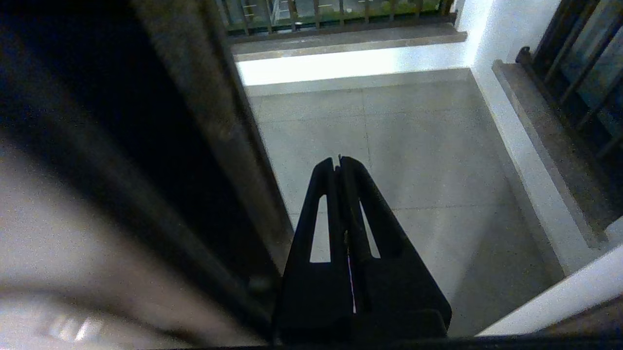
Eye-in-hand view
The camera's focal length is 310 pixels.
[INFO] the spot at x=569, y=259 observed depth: 118.0 cm
